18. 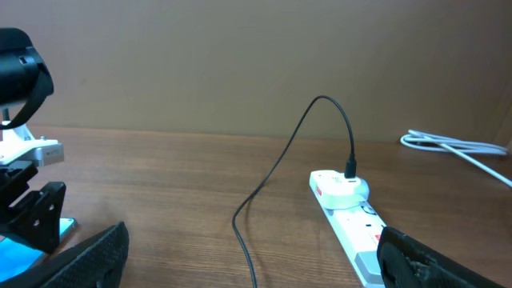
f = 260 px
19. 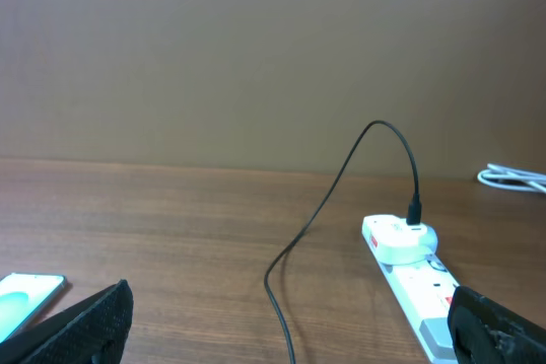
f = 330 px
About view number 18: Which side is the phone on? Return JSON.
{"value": "left"}
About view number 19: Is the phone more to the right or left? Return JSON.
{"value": "left"}
